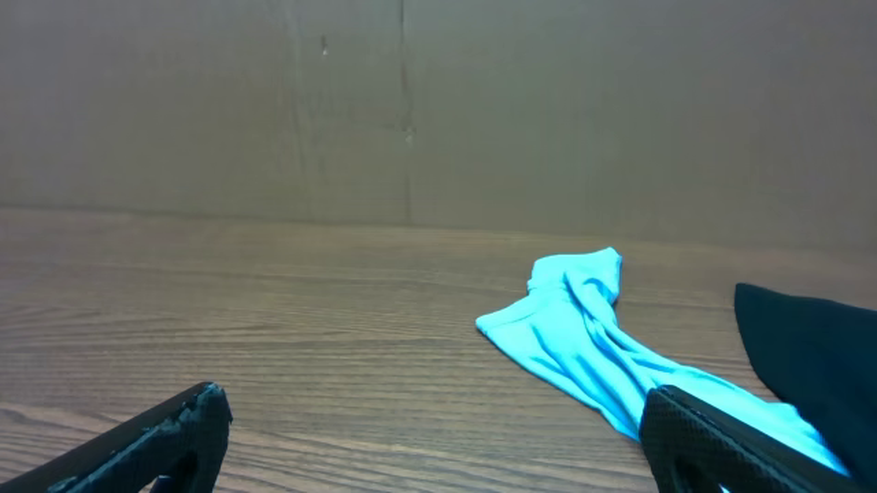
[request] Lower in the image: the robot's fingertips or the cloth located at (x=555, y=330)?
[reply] the robot's fingertips
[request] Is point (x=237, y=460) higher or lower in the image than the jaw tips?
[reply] lower
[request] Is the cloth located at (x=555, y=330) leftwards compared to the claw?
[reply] nope
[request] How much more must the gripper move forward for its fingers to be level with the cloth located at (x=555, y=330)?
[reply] 0.250 m
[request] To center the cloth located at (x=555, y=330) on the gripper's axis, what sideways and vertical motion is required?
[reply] right by 0.104 m, down by 0.157 m
